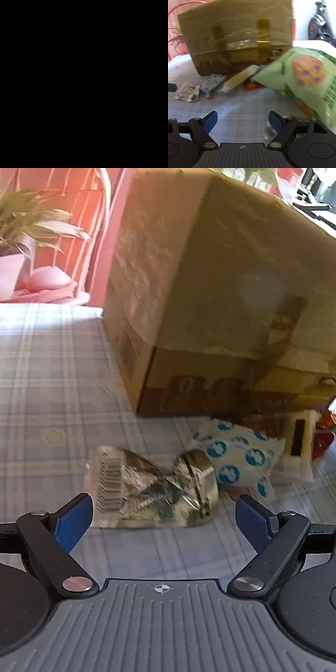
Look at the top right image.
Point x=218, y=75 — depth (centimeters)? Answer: 26.0 cm
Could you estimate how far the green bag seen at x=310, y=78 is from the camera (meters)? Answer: 0.128 m
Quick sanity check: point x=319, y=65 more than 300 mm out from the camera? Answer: no
